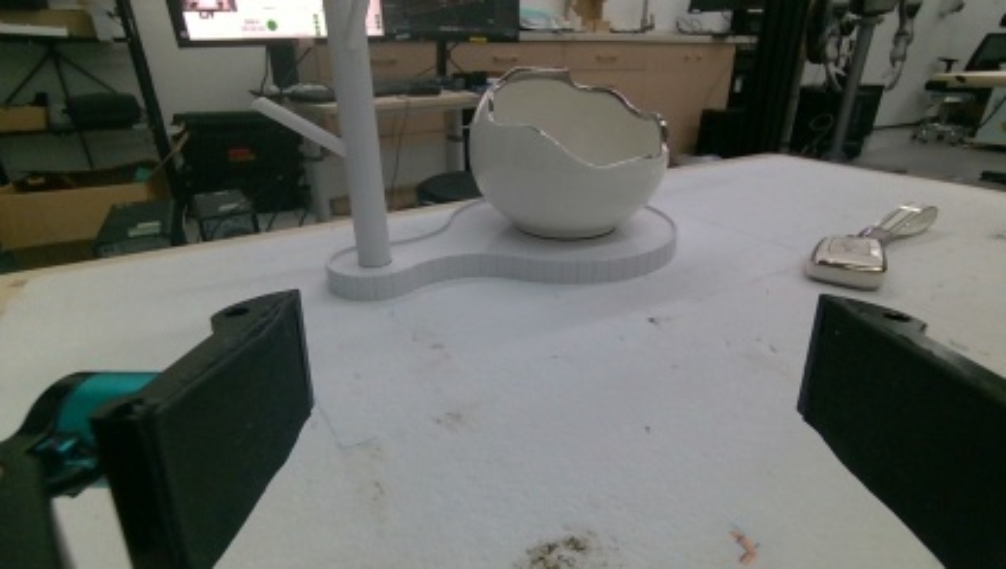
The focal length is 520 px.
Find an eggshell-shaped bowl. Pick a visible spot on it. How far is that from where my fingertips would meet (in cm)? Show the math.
Where the fingertips would meet: at (547, 318), depth ~ 11.4 cm
Eggshell-shaped bowl: at (599, 152), depth ~ 39.0 cm
Forward = object depth - fingertip depth = 39.0 - 11.4 = 27.6 cm
Right of the fingertips ~ 6.3 cm
Down from the fingertips ~ -10.7 cm
Straight-line distance = sqrt(forward**2 + right**2 + down**2) = sqrt(27.6**2 + 6.3**2 + (-10.7)**2) = 30.3 cm
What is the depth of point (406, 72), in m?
2.25
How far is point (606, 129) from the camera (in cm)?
38.8
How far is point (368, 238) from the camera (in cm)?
30.2
